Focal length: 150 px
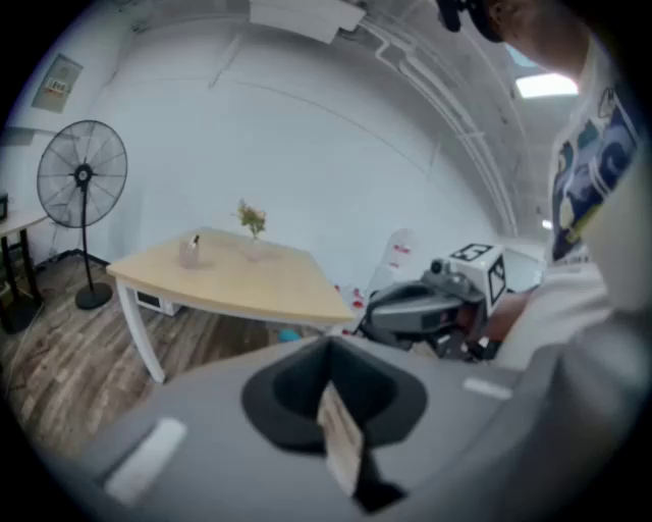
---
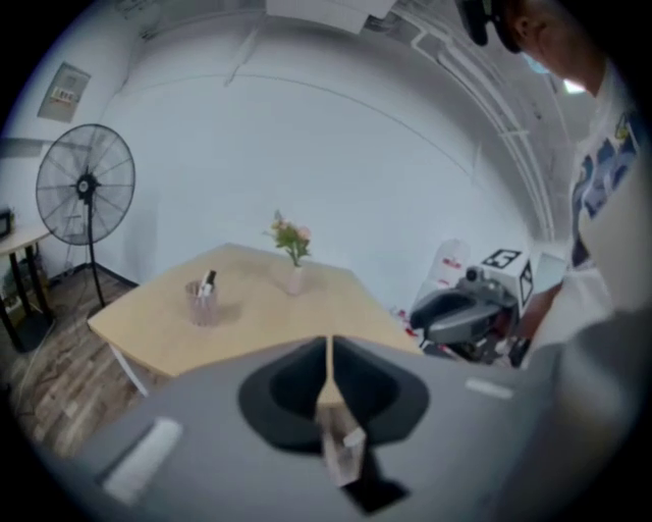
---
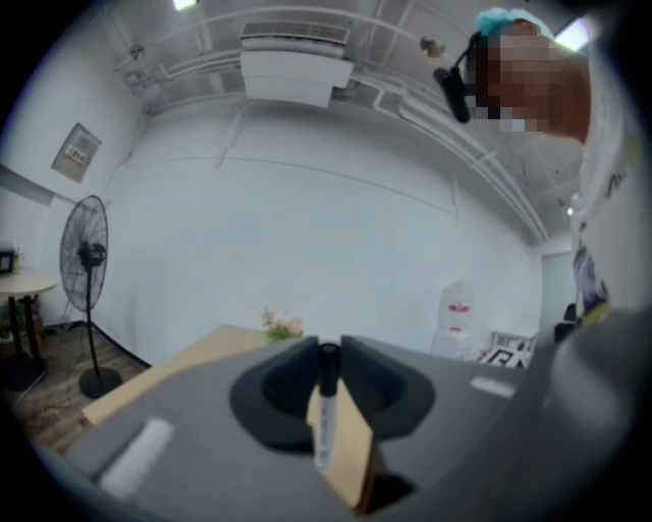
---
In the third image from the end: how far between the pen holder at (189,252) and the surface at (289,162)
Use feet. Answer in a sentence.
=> In the real scene, the pen holder at (189,252) and the surface at (289,162) are separated by 3.7 feet, point to point.
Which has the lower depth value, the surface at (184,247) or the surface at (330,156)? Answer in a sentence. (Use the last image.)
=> Of the surface at (330,156) and the surface at (184,247), the one nearer the lens is the surface at (184,247).
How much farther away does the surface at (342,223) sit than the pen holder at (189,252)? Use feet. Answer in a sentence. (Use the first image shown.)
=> The depth of the surface at (342,223) exceeds that of the pen holder at (189,252) by 3.5 feet.
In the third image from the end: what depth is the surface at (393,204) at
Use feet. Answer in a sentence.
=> The surface at (393,204) is at a depth of 5.4 feet.
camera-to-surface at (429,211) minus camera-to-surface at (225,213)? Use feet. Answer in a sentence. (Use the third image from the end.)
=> Depth-wise, the surface at (429,211) exceeds the surface at (225,213) by 2.3 feet.
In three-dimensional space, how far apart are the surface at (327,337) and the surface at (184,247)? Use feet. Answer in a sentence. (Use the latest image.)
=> The surface at (184,247) lies at a distance from the surface at (327,337) of about 4.4 feet.
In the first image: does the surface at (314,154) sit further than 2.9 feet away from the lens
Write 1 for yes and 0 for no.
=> 1
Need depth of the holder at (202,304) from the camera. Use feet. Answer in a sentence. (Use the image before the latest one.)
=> The holder at (202,304) sits 1.0 feet from the camera.
